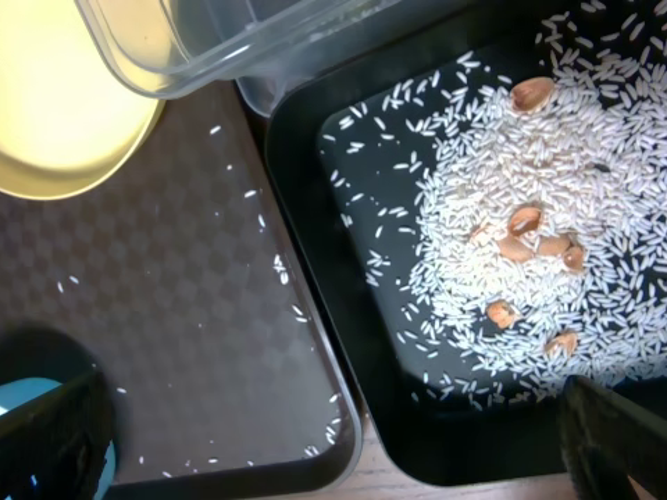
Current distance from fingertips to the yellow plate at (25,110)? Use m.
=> About 0.263 m.
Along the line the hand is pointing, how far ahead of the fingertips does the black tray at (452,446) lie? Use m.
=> About 0.089 m.
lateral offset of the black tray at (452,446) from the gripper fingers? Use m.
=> Right by 0.060 m.
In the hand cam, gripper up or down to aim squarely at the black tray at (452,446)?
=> Down.
